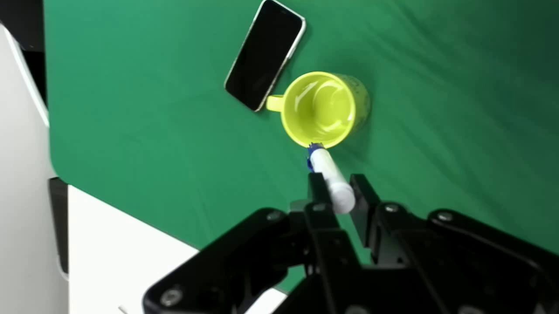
Report the depth difference of the point at 47,44 with respect to the point at 354,164. (Unit: centimeters) Roughly is fine. Use a full sentence.
The depth gap between the point at 354,164 and the farther point at 47,44 is 23 cm.
